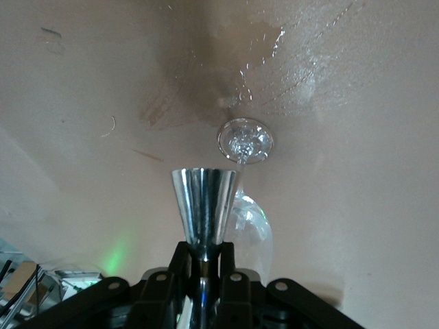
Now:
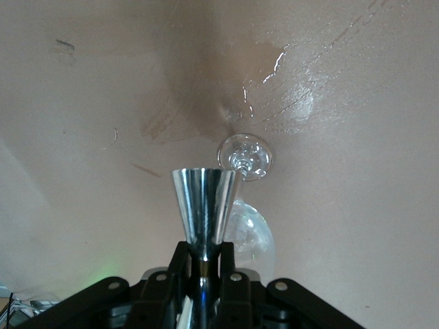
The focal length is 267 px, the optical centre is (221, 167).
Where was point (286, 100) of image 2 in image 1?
[286, 82]
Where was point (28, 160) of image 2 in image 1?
[32, 148]
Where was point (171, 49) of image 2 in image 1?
[162, 33]
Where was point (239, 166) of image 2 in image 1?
[239, 150]
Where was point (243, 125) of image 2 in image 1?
[242, 109]
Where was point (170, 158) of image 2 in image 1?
[170, 143]
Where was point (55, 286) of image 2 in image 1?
[75, 259]
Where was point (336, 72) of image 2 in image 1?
[339, 51]
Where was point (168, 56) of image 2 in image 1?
[159, 41]
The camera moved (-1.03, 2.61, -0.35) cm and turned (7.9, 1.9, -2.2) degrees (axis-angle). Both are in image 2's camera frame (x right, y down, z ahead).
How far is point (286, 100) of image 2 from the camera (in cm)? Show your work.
Match in image 1: (286, 82)
Lens distortion: small
Without the rotation = (286, 82) rotated by (-7.9, -1.9, 2.2) degrees = (277, 124)
Disparity in y = 124 - 100 = 24 px
Pixels from centre = 124 - 167 = -43 px
Depth = (focal length · move down - pixels from centre · move ahead) / disparity = (267 · 2.61 - (-43) · (-0.35)) / 24 = (696.87 - 15.05) / 24 = 681.82 / 24 = 28.4 cm
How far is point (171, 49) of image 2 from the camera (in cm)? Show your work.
Match in image 1: (162, 33)
Lens distortion: small
Without the rotation = (162, 33) rotated by (-7.9, -1.9, 2.2) degrees = (161, 73)
Disparity in y = 73 - 49 = 24 px
Pixels from centre = 73 - 167 = -94 px
Depth = (focal length · move down - pixels from centre · move ahead) / disparity = (267 · 2.61 - (-94) · (-0.35)) / 24 = (696.87 - 32.9) / 24 = 663.97 / 24 = 27.7 cm
